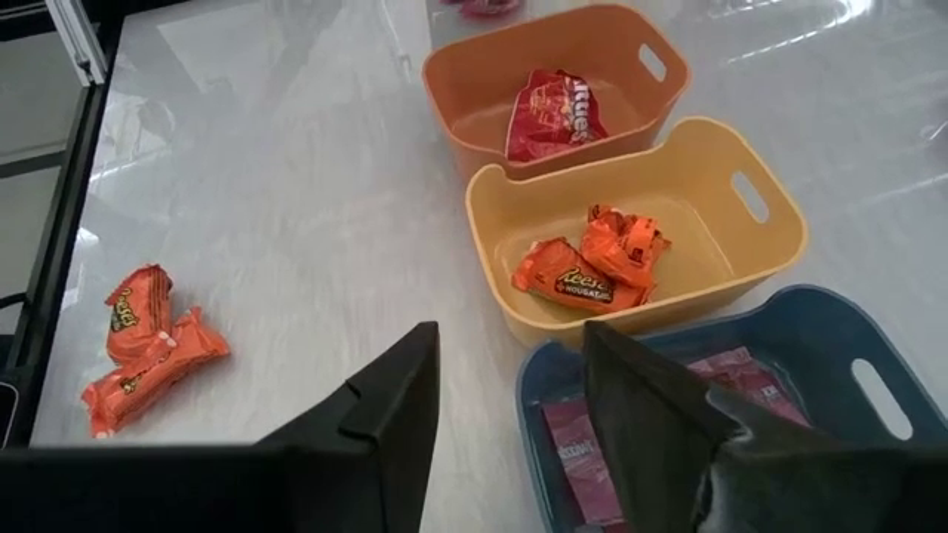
Before grasping the red packet, what lateral and vertical alignment move is needed? Tell me briefly.
Needs 46 millimeters to the right and 40 millimeters up to point at the red packet.
How far does the grey tray at <830, 356> sit to either side of the jaws? Tell me briefly.
Probably 153 millimeters to the right.
how far till the fingertips are even with the yellow tray at <741, 193>
Tell me briefly.
The yellow tray at <741, 193>: 165 millimeters.
What forward advance puts the fingertips level with the red packet? Tell me briefly.
248 millimeters forward.
